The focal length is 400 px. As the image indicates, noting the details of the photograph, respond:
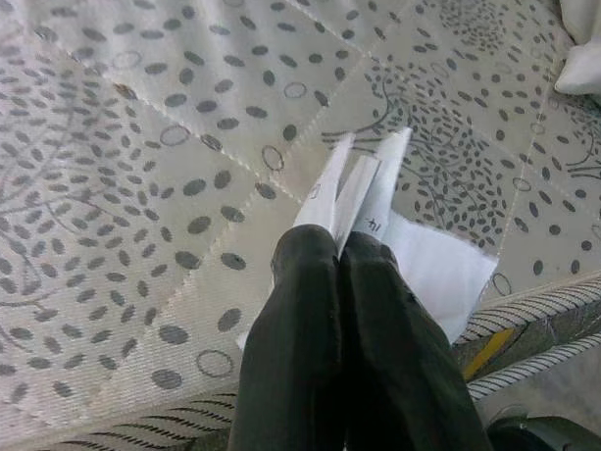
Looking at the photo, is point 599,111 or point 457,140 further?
point 599,111

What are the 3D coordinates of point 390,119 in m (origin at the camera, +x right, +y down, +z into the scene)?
(0.044, -0.052, 0.193)

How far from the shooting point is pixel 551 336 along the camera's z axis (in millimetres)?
196

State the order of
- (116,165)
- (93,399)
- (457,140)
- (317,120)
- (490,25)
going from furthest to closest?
(490,25), (457,140), (317,120), (116,165), (93,399)

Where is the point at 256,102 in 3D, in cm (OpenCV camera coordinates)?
(-1.9, -5.2, 17.0)

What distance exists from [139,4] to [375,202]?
13.9 centimetres

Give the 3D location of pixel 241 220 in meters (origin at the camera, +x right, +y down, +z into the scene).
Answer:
(-0.021, -0.002, 0.145)

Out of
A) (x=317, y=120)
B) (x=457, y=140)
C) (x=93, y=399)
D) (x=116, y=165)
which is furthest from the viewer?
(x=457, y=140)

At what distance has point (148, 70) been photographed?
0.521 ft

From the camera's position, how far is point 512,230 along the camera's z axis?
191 millimetres

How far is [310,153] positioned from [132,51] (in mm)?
82

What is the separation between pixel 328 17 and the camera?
210 millimetres

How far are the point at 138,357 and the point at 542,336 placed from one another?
181 millimetres

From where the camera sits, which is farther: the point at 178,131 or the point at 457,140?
the point at 457,140

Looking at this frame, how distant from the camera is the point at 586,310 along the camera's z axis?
0.20 m

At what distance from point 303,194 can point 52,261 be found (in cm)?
8.8

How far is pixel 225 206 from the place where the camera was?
14.5cm

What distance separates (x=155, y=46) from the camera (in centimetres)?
16.5

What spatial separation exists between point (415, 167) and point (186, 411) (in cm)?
13.7

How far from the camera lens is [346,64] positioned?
0.20 meters

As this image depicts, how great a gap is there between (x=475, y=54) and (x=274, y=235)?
186 millimetres

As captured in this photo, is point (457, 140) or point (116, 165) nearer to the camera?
point (116, 165)

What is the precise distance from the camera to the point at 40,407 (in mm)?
106
